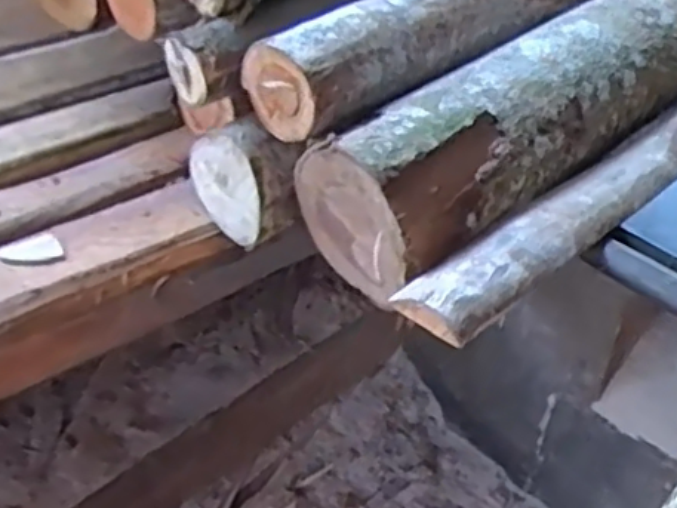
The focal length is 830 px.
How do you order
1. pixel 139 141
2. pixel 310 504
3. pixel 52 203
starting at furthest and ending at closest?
pixel 310 504, pixel 139 141, pixel 52 203

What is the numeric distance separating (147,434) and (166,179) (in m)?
0.404

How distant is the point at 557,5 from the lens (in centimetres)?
135.8

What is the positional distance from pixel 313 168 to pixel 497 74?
0.302 metres

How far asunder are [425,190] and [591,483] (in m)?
0.759

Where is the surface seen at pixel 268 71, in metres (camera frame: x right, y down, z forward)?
(-0.087, -0.237, 1.078)

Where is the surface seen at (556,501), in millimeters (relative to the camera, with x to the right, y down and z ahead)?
(428, 478, 1621)

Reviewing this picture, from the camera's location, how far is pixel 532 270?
1.020 m

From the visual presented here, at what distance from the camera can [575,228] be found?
1.072m

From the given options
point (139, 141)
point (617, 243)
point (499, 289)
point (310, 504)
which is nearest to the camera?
point (499, 289)

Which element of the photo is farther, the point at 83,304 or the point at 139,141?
the point at 139,141

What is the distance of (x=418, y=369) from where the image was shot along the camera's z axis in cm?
175.7

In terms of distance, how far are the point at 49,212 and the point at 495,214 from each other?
658 mm

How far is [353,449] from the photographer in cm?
167.9

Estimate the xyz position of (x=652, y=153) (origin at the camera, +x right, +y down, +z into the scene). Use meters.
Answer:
(0.487, -0.155, 1.229)

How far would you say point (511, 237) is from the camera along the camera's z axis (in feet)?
3.462

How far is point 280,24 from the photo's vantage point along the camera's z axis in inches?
46.07

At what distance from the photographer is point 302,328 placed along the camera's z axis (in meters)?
1.578

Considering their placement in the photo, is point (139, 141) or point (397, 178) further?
point (139, 141)

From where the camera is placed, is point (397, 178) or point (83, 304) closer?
point (397, 178)

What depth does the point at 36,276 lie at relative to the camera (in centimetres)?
115.2

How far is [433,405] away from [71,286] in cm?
85.3

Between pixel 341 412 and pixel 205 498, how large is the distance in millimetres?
298
